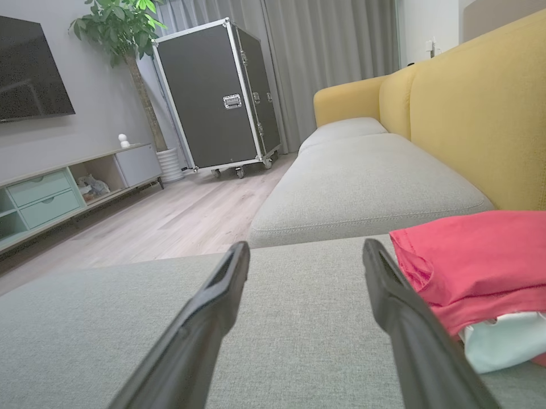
Question: If you measured straight from the point at (72,222) to the point at (46,114) with a ruler, what would you get? [m]
Answer: The distance of the point at (72,222) from the point at (46,114) is about 0.86m.

Question: Which sits further from the lens, the point at (7,287) or the point at (143,119)?
Answer: Of the point at (143,119) and the point at (7,287), the more remote from the camera is the point at (143,119).

Question: Can you tell if the point at (451,26) is more than 0.78m away from the camera?
Answer: Yes

Question: Find the distance between the point at (130,113) and the camera. [m]
Answer: In camera coordinates, the point at (130,113) has a depth of 3.27m.

Question: Depth to the point at (46,114), please. [m]
Answer: The estimated depth of the point at (46,114) from the camera is 2.33m.

Question: How far back from the lens is the point at (72,222)? [m]
Answer: Seen from the camera, the point at (72,222) lies at a depth of 2.49m.

